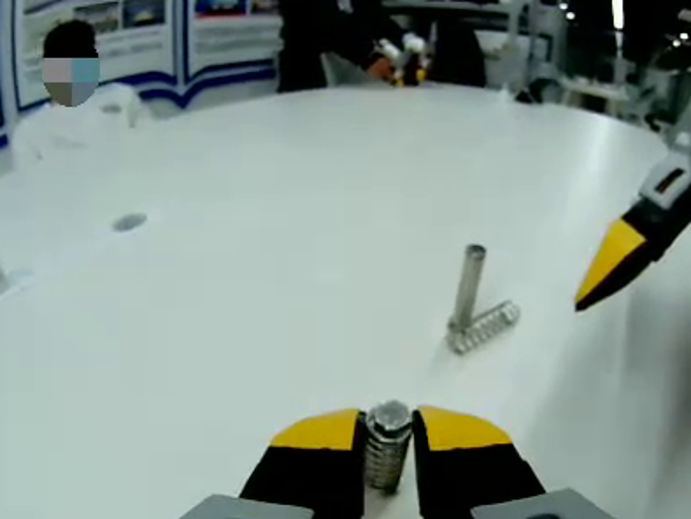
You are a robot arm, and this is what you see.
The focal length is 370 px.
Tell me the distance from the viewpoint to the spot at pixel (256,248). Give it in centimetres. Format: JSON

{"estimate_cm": 30.4}

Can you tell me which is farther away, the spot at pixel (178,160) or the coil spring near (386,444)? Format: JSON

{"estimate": "spot at pixel (178,160)"}

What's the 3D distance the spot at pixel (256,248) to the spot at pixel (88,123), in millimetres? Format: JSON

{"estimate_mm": 998}

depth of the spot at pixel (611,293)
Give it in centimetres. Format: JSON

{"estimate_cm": 14.1}

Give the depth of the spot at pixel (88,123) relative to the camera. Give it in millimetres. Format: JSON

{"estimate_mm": 880}

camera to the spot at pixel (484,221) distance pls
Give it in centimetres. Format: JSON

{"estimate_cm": 34.4}

